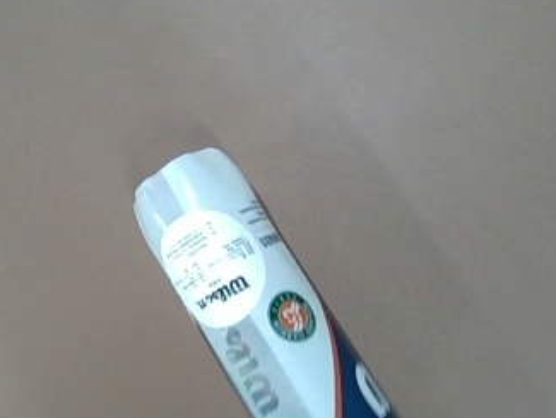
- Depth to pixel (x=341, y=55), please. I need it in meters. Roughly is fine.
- 0.44 meters from the camera.
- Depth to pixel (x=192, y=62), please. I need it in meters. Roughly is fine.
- 0.46 meters from the camera.
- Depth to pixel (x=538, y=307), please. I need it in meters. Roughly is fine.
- 0.42 meters from the camera.
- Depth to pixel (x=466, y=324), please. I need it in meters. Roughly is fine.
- 0.42 meters from the camera.
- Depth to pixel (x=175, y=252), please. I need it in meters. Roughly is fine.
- 0.37 meters from the camera.
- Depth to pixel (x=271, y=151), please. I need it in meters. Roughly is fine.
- 0.45 meters from the camera.
